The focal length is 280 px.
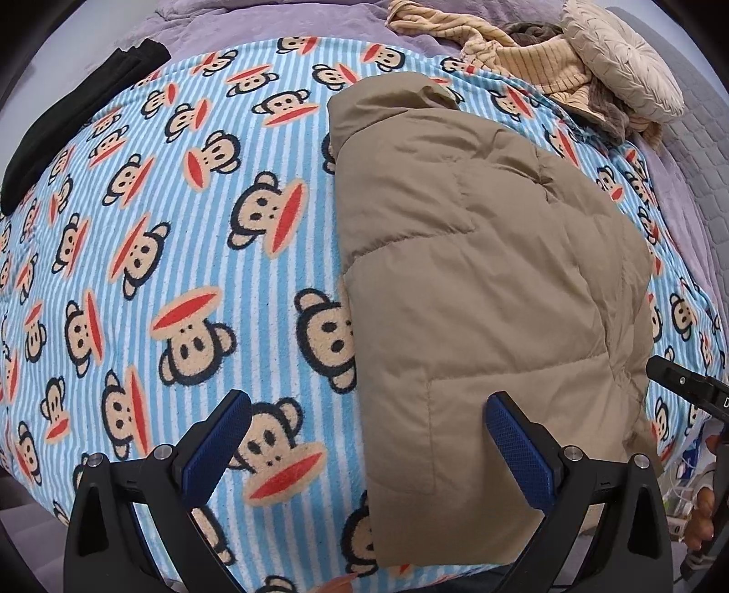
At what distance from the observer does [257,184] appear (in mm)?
237

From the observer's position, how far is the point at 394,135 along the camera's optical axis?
0.155 metres

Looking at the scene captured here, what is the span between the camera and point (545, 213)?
0.449ft

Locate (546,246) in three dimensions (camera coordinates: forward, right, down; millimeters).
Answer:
(129, 99, -36)

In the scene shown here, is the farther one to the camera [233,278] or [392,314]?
[233,278]

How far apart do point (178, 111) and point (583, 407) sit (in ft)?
1.766

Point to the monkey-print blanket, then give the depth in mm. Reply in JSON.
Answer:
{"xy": [151, 255], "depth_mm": 207}

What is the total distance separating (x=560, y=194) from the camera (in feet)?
0.480

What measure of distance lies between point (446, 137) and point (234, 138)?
24.0 cm

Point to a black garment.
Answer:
(68, 113)

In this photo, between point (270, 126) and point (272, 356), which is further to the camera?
point (270, 126)

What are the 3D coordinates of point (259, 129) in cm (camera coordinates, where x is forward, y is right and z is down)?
(25.4, -12.2, -20.7)

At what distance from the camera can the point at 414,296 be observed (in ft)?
0.434

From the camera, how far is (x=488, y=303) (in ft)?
0.409

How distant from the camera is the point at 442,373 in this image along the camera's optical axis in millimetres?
123

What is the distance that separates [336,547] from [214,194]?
0.329 metres

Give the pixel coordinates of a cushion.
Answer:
[624, 68]

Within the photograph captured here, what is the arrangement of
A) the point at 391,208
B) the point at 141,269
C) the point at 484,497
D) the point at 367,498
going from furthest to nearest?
the point at 141,269
the point at 367,498
the point at 391,208
the point at 484,497

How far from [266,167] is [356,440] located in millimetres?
262

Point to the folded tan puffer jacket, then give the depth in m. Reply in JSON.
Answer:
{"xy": [478, 283], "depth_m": 0.127}

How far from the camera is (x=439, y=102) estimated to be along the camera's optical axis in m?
0.162
